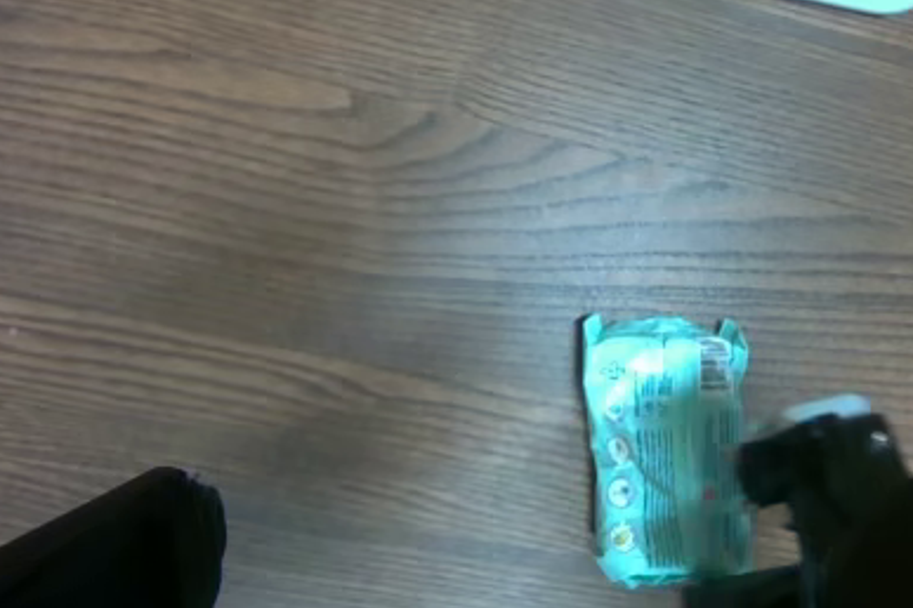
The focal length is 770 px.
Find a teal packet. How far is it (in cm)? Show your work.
Position in the image: (666, 366)
Edge pixels: (664, 318), (668, 582)
Span in pixels = √((668 − 664)² + (582 − 318)²) = 264 px
Actual span ≈ 12.3 cm
Depth = focal length × actual span / span in pixels = 770 × 12.3 / 264 = 35.9 cm
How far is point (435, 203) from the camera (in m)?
0.359
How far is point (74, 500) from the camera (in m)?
0.327
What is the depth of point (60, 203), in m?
0.332
